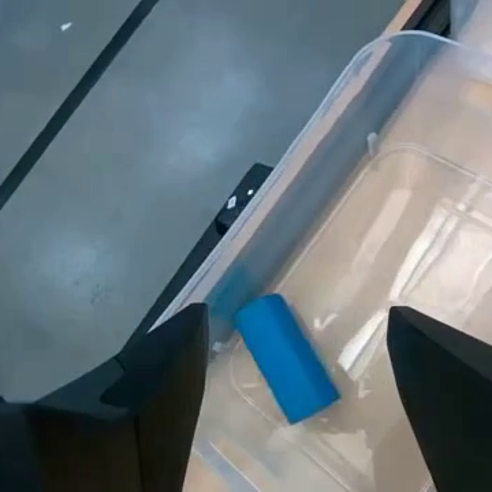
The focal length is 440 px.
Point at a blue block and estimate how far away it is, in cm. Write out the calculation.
Position in the image: (286, 358)
Edges: (254, 299), (316, 413)
Size in pixels = sqrt((316 - 254)^2 + (413 - 299)^2) = 130 px
Actual size: about 6.3 cm
Depth = focal length * actual size / size in pixels = 440 * 6.3 / 130 = 21.3 cm
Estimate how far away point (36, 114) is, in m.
1.653
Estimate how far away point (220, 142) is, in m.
1.368
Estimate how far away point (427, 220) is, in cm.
24.5
